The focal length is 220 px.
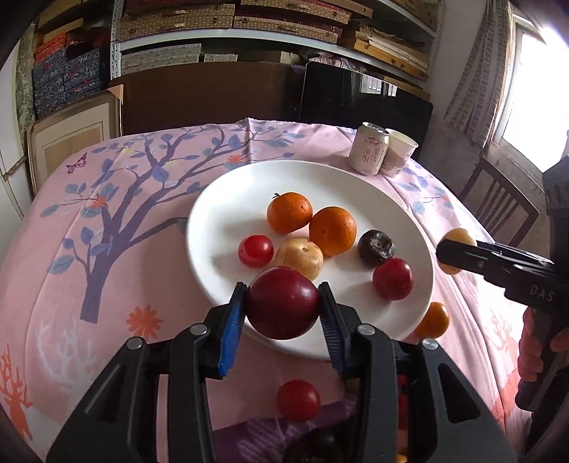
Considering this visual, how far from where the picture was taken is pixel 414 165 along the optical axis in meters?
0.450

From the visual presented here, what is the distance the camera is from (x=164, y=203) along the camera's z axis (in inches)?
9.48

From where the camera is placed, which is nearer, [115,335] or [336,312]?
[336,312]

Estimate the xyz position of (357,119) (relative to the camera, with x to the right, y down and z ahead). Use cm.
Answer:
(41.1, -62.1, 101.4)

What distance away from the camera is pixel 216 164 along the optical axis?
0.326 metres

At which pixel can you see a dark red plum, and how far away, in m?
(282,308), 0.099 m

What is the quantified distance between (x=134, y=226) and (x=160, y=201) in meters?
0.050

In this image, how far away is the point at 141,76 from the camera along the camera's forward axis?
634mm

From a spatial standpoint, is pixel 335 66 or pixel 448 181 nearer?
pixel 335 66

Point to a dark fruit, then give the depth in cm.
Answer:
(376, 247), 20.5 cm

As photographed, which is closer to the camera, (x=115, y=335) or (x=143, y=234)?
(x=115, y=335)

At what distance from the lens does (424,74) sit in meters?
0.937

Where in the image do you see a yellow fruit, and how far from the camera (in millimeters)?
(299,256), 169 millimeters

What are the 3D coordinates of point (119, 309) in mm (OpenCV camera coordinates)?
(-142, 65, 144)

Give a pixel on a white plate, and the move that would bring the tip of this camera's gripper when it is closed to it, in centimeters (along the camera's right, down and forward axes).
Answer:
(227, 199), offset (-5.9, -7.4, 10.3)

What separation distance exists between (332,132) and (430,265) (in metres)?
0.433

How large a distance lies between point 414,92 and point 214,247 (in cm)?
155.8

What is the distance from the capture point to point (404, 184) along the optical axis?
380mm

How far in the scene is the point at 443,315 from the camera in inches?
5.99

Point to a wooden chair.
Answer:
(498,203)

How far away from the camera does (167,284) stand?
6.77 inches

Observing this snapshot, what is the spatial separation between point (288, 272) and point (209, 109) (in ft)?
3.336
